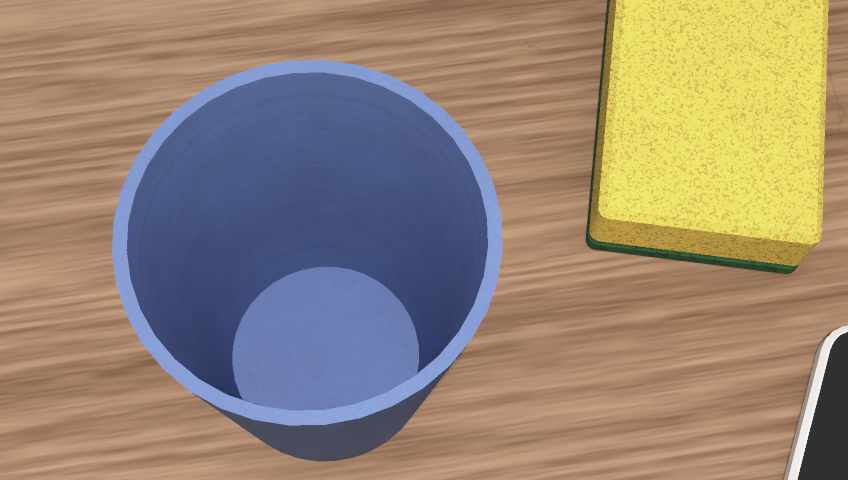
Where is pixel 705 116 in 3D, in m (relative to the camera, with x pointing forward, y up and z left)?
(0.377, 0.033, -0.076)

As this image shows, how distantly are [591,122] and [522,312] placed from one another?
62mm

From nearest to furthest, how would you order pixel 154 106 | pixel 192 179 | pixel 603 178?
pixel 192 179, pixel 603 178, pixel 154 106

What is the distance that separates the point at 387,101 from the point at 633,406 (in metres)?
0.123

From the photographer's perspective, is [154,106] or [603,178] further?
[154,106]

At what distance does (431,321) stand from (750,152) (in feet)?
0.320

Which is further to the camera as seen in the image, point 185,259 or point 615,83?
point 615,83

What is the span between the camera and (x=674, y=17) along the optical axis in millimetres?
387

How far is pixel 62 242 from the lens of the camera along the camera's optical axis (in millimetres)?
389

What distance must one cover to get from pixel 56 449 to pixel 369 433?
0.100 meters

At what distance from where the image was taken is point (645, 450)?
373 millimetres

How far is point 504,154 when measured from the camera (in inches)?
15.82

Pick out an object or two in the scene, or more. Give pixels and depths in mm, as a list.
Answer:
- cup (308, 252): 375 mm

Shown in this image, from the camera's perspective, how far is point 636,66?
1.253ft

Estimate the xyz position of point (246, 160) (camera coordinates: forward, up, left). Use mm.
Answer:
(325, 18, 41)

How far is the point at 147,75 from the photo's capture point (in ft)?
1.336

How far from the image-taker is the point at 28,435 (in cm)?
37.0

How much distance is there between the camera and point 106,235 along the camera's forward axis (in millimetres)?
390
